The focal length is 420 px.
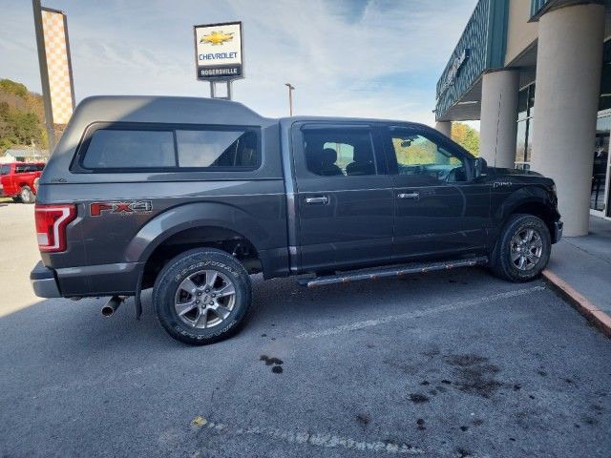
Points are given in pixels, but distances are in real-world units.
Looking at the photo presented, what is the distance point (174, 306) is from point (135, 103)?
70.1 inches

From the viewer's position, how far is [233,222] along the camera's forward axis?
380 centimetres

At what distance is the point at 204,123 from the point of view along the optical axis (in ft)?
12.3

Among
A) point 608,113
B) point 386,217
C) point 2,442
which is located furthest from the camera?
point 608,113

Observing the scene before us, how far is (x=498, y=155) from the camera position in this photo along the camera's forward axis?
45.4ft

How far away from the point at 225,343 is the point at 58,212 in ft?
5.81

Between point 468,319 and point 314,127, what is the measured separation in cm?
247

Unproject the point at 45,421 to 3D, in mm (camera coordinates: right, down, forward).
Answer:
(-1689, 1249, 2713)

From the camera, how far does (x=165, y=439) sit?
2.50 meters

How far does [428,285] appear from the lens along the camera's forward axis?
17.3 feet

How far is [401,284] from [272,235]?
215cm

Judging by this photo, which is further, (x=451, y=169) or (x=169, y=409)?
(x=451, y=169)

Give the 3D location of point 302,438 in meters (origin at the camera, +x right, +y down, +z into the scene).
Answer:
(-0.02, 1.24, 2.47)

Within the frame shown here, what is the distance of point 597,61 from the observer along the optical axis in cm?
716

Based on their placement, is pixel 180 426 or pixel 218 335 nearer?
pixel 180 426

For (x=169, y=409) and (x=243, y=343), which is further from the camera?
(x=243, y=343)

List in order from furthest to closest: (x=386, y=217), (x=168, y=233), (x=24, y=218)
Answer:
(x=24, y=218) > (x=386, y=217) > (x=168, y=233)

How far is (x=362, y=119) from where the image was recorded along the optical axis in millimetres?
4430

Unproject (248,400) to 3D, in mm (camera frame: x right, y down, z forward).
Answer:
(-393, 1184, 2889)

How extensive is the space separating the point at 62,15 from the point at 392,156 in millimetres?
13170

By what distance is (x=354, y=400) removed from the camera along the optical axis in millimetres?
2838

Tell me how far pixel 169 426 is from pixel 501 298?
3.76 metres

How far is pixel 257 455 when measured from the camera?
7.72ft
